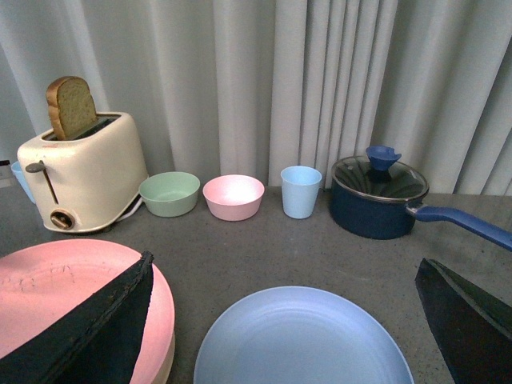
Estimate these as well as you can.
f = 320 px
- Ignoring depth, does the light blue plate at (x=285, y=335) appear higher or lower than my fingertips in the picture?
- Lower
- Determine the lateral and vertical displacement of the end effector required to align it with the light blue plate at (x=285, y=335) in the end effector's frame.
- 3 centimeters right; 27 centimeters down
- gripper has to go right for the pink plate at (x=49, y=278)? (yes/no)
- No
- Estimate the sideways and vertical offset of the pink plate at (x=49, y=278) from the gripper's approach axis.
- 28 centimeters left; 23 centimeters down
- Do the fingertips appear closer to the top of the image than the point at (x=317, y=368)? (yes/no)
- Yes
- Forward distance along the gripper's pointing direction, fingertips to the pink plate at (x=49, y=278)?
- About 23 centimeters
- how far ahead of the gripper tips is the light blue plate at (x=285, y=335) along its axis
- About 17 centimeters
